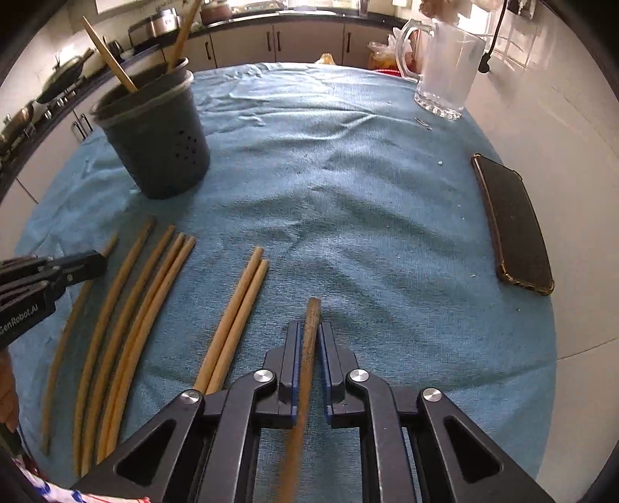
which one closer to camera, pixel 320,140 or pixel 159,363?
pixel 159,363
Can you tell me whether pixel 313,69 or pixel 255,275 is closer to the camera?
pixel 255,275
what depth is pixel 139,335 at
(Unit: centimeters) No need to be exact. Just the number.
12
Estimate how far from the lens pixel 115,325 is. (Unit: centimeters) No need to be exact. Just the number.
13
Taking depth into account, what's the distance between pixel 166,148 and pixel 313,69? (Unit: centimeters) No need to be exact. Just the number.
33
